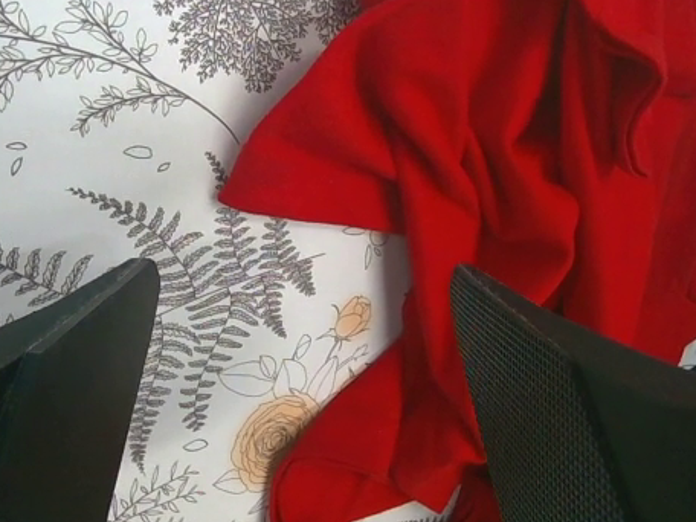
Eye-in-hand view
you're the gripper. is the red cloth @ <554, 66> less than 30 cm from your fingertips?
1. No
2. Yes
2.
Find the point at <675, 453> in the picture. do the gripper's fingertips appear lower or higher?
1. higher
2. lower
1.
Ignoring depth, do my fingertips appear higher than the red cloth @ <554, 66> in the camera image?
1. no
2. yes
1.
